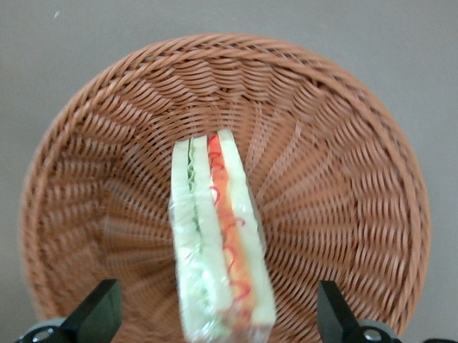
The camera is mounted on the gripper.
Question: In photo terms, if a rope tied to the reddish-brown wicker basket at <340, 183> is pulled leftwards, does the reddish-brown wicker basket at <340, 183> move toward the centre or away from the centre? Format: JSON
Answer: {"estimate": "toward the centre"}

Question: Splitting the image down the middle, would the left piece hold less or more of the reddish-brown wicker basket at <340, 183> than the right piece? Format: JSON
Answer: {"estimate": "less"}

